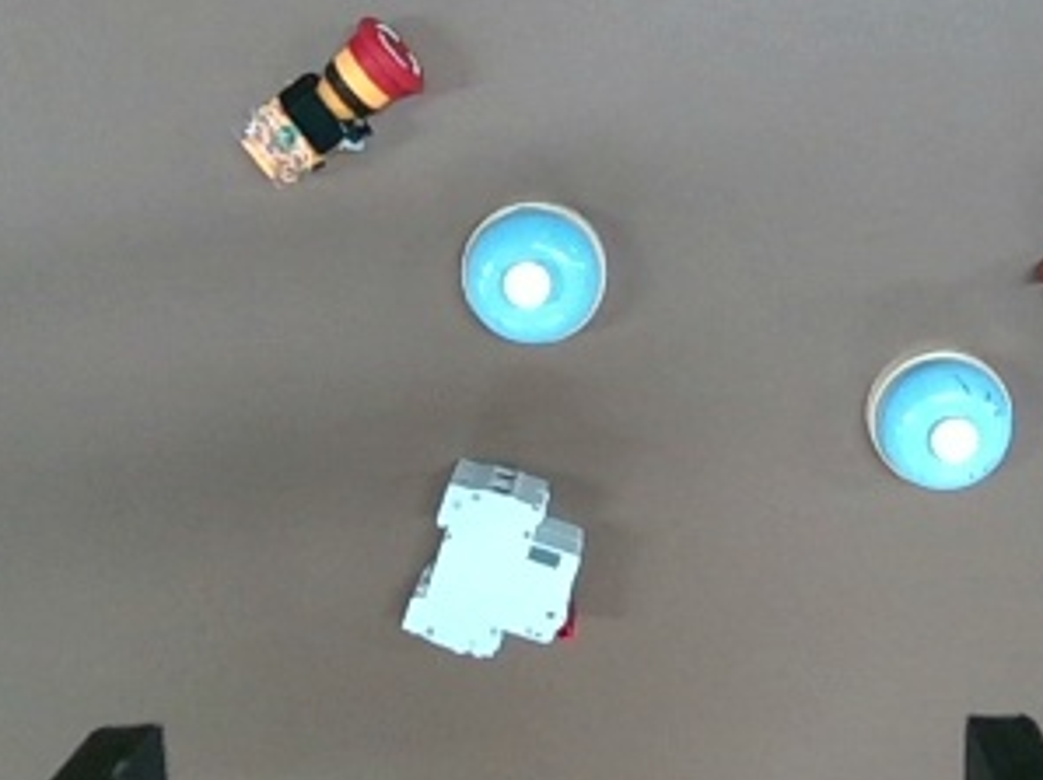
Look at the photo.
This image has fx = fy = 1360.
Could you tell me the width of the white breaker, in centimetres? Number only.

6.0

